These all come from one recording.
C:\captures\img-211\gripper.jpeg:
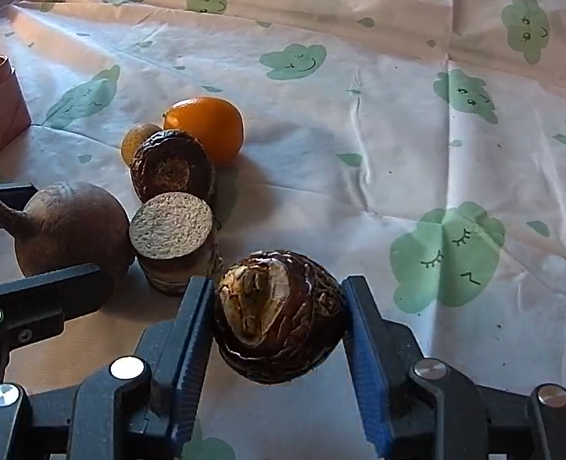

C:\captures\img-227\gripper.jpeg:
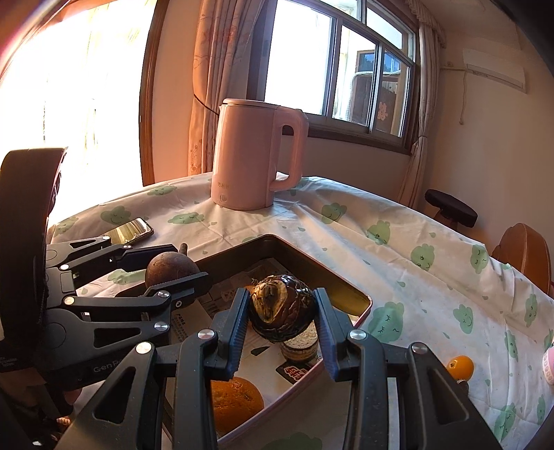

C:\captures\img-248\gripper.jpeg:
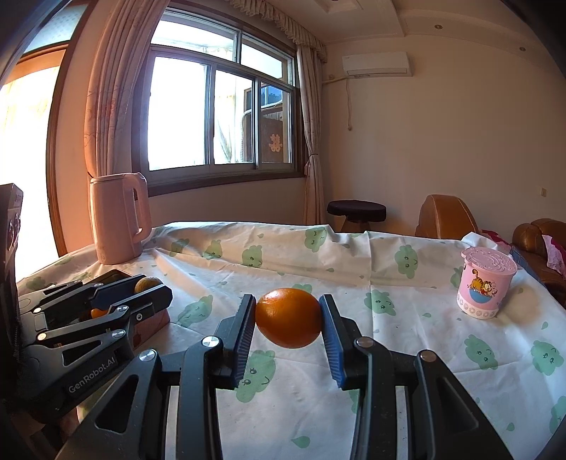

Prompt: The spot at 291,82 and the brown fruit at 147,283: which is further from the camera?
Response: The spot at 291,82

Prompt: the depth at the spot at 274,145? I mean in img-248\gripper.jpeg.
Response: 81.7 in

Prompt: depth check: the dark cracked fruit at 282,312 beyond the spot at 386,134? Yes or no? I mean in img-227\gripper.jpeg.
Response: No

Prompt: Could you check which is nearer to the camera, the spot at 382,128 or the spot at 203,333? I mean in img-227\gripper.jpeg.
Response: The spot at 203,333

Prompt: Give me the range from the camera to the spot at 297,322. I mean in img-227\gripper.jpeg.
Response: 3.8 in

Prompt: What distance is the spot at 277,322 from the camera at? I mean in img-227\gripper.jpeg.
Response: 3.8 in

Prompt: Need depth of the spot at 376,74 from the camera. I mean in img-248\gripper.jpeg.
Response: 68.8 in

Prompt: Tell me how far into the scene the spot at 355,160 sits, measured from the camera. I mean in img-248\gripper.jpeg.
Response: 90.4 in

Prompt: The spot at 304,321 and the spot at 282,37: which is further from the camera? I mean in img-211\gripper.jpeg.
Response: The spot at 282,37

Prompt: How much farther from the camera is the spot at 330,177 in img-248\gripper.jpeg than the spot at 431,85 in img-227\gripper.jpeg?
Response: 48.8 in

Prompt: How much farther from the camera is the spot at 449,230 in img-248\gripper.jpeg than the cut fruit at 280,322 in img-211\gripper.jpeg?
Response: 32.7 in

